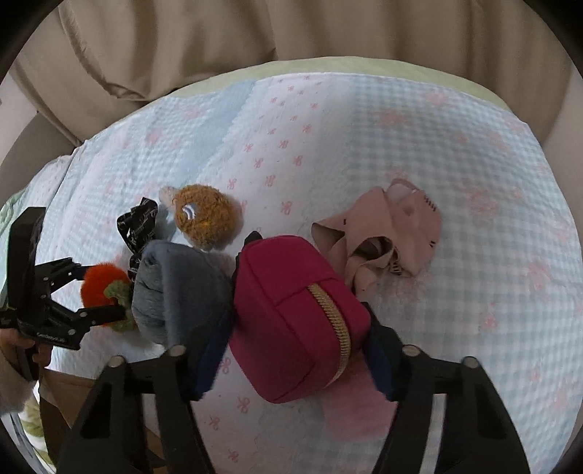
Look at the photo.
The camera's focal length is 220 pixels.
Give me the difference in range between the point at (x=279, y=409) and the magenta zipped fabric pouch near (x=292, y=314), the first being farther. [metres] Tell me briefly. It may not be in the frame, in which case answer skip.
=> About 0.051 m.
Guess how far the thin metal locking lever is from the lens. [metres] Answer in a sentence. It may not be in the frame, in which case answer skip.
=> skip
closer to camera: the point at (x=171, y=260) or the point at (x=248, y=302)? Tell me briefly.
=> Closer: the point at (x=248, y=302)
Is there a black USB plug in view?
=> Nope.
